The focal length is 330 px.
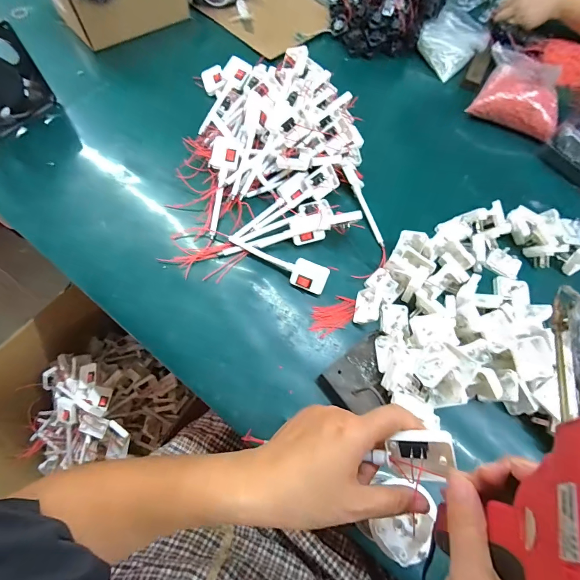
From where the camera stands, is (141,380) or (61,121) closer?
(61,121)

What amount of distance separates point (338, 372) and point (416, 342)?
106 millimetres

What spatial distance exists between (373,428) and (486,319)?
280mm

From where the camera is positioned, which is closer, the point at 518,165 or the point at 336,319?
the point at 336,319

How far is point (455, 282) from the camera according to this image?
0.467m

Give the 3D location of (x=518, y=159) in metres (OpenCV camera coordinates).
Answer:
(0.441, -0.251, 0.630)

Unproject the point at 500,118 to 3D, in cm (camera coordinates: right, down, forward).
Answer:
(39.2, -31.9, 60.6)

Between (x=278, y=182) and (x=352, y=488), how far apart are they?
0.420m

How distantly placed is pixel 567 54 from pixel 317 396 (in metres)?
0.932

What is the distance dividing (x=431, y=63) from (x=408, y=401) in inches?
26.66

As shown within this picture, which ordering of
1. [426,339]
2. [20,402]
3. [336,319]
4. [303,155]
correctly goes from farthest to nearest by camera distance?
1. [20,402]
2. [303,155]
3. [336,319]
4. [426,339]

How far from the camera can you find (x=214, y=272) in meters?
0.455

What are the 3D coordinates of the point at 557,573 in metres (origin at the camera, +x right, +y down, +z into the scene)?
(0.119, 0.126, 0.145)

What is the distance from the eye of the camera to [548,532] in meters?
0.159

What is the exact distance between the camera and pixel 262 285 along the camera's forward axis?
0.456 m

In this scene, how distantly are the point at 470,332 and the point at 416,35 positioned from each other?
63.2 cm

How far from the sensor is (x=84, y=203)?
491 mm

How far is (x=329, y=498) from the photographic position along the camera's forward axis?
0.713 feet

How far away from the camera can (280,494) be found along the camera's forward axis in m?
0.215

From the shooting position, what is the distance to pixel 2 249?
1.048 meters

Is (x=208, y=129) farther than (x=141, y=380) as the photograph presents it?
No

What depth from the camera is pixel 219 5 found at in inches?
26.90

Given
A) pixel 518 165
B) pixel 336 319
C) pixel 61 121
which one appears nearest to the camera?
pixel 336 319
